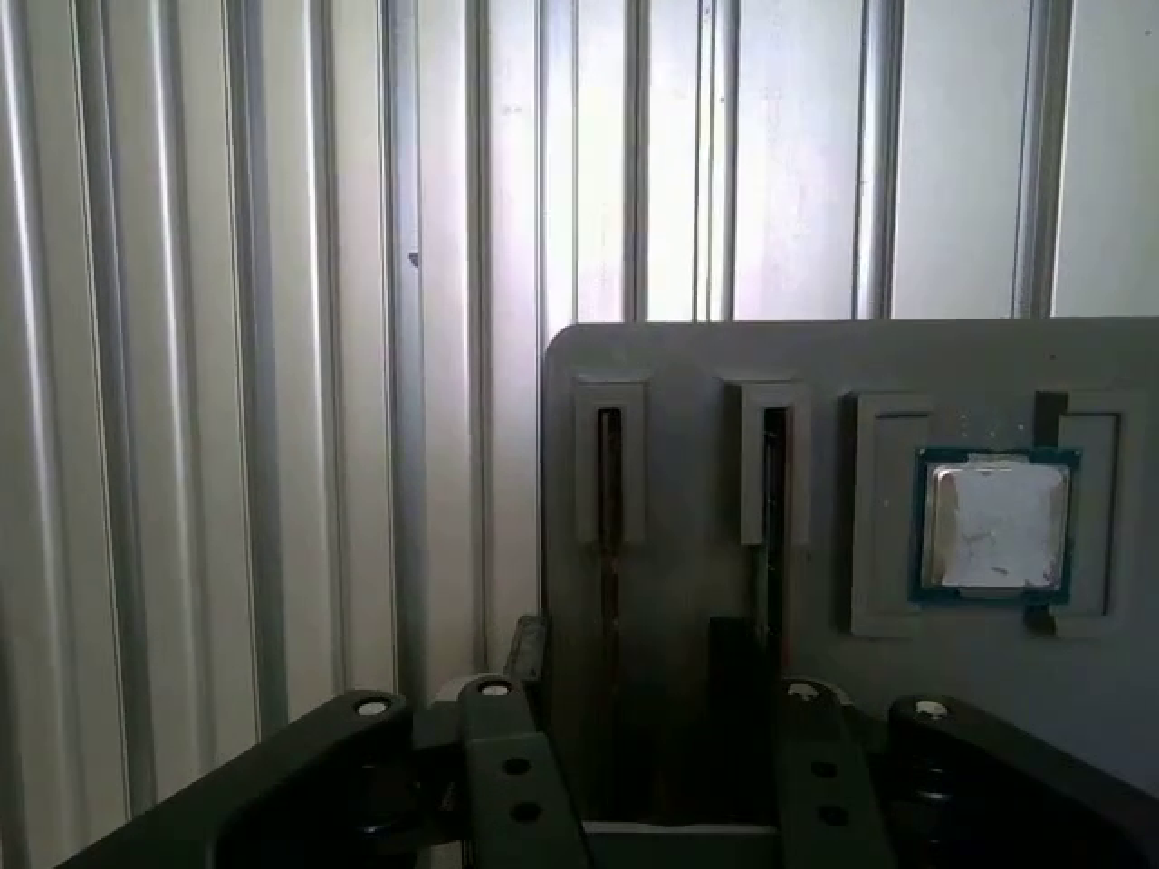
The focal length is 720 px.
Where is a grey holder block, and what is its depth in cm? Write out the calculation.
Position in the image: (882, 614)
Endpoints: (888, 638), (893, 393)
Span in the image = sqrt((893 - 888)**2 + (638 - 393)**2) = 245 px
Real span ~ 5.8 cm
Distance from the camera = focal length * real span / span in the image = 720 * 5.8 / 245 = 17.0 cm
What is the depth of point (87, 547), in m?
0.196
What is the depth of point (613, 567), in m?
0.180
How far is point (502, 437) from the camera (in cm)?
18.6
